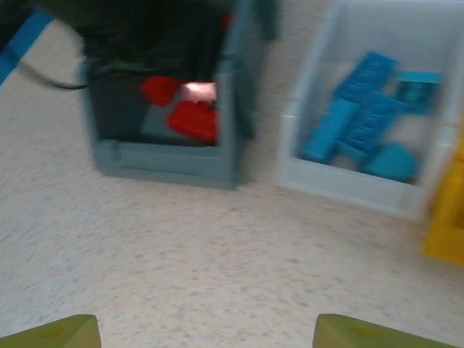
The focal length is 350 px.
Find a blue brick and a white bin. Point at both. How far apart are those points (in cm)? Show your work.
Blue brick: at (371, 75), depth ≈ 33.7 cm
White bin: at (429, 32), depth ≈ 30.9 cm
Difference in the image plane ≈ 4.7 cm
Depth difference = 33.7 - 30.9 = 2.8 cm
Distance = sqrt(difference in the image plane^2 + depth difference^2) = sqrt(4.7^2 + 2.8^2) = 5.5 cm
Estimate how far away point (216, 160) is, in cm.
31.0
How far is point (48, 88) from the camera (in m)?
0.518
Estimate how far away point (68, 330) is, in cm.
7.9
